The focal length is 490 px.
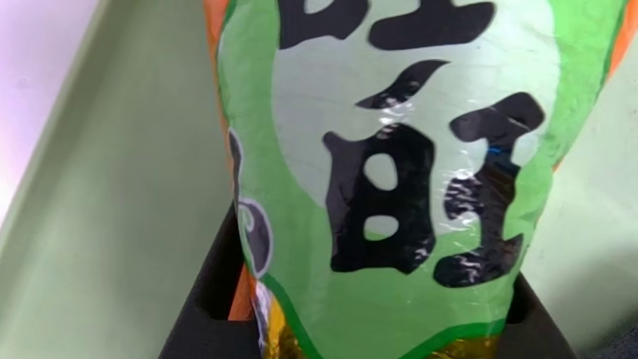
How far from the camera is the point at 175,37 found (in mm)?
138

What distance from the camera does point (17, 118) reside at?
5.56 inches

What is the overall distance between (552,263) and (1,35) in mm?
171

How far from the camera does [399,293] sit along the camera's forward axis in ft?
0.20

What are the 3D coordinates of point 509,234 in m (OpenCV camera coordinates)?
(0.023, 0.007, 0.061)

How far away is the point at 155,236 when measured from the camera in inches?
5.44

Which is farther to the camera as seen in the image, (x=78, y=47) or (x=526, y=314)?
(x=78, y=47)

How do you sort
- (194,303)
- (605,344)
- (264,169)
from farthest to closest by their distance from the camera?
1. (605,344)
2. (194,303)
3. (264,169)

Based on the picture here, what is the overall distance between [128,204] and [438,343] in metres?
0.10

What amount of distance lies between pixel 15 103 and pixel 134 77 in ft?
0.12

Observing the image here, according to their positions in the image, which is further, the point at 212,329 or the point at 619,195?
the point at 619,195

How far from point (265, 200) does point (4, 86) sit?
12.1 centimetres

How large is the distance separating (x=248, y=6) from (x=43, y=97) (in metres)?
0.11

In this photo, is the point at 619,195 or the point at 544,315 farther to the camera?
the point at 619,195

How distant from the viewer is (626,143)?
136mm

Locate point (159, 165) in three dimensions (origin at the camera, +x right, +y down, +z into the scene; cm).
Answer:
(-4.6, -0.4, 13.8)

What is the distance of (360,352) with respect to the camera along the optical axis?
0.06 meters

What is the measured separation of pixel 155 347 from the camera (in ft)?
0.45

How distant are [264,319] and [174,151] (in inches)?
3.28

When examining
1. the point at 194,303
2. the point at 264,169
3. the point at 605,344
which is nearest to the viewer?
the point at 264,169

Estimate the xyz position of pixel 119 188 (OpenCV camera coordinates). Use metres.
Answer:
(-0.057, 0.003, 0.138)

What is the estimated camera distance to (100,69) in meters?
0.14

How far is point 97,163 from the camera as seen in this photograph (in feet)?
0.45
